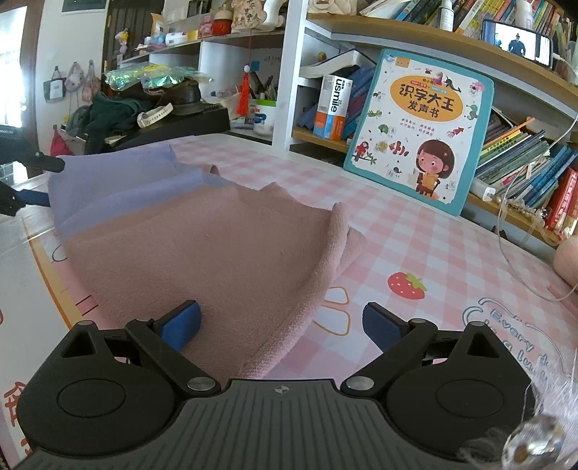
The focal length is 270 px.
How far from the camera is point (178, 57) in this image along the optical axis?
38.48 inches

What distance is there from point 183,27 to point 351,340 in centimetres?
148.2

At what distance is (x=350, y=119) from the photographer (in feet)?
1.807

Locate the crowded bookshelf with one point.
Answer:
[524,174]

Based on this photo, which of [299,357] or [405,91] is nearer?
[299,357]

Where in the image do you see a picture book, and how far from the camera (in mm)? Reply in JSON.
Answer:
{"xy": [419, 130], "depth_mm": 420}

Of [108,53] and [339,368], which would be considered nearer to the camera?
[339,368]

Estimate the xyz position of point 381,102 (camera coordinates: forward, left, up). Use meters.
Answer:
(0.452, -0.197, 0.271)

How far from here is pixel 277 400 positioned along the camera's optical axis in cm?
5.3

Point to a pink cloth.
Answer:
(217, 260)

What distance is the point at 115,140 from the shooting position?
53.4cm

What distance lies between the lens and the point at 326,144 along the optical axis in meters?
0.558

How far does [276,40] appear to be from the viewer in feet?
2.135

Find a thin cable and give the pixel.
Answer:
[500, 238]

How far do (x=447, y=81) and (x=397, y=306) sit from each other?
1.471ft

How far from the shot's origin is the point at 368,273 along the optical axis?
0.778 ft

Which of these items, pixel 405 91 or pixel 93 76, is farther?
pixel 93 76

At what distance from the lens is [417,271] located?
0.248 meters

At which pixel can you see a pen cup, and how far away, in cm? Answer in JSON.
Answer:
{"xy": [264, 116], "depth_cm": 66.9}

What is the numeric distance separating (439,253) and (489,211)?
0.743 ft

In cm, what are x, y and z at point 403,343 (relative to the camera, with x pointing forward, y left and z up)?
(7.4, -3.9, -3.2)

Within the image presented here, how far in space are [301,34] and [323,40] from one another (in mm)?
139

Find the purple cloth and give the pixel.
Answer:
(119,184)
